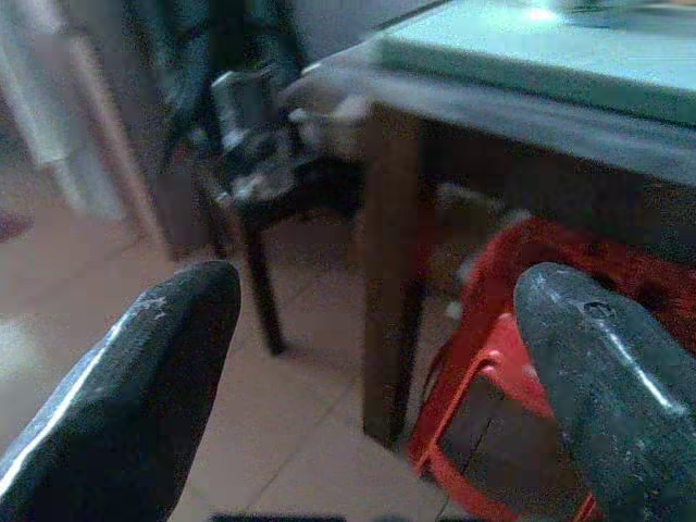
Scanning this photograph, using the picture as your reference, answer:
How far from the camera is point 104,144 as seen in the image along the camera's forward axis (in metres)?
1.044

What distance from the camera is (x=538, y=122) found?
31.3 cm

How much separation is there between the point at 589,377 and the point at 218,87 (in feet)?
2.366

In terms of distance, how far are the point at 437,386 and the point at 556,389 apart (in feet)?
2.033

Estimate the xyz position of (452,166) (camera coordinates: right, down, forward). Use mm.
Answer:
(94, -85, 405)

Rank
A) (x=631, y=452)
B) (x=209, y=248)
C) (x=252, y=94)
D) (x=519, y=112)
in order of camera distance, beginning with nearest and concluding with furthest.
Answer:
(x=631, y=452) → (x=519, y=112) → (x=252, y=94) → (x=209, y=248)

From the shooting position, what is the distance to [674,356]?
63mm

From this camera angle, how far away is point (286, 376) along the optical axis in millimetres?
930

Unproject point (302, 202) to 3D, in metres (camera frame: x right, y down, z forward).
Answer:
(-0.091, -0.107, 0.844)

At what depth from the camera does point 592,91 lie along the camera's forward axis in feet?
1.025

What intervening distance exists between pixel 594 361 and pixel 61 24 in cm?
109.6

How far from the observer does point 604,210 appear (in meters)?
0.341

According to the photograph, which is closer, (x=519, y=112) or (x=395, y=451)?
(x=519, y=112)

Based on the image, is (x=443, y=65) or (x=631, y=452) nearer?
(x=631, y=452)

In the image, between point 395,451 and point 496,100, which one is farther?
point 395,451

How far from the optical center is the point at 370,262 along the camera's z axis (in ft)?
1.804

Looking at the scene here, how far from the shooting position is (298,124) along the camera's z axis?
0.824 metres

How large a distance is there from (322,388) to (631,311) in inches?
34.94

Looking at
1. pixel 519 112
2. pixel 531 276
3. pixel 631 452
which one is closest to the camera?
pixel 631 452

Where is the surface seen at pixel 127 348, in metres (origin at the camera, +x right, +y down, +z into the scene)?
(-0.032, 0.013, 0.064)

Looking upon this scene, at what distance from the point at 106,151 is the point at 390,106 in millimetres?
933

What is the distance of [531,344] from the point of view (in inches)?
3.69
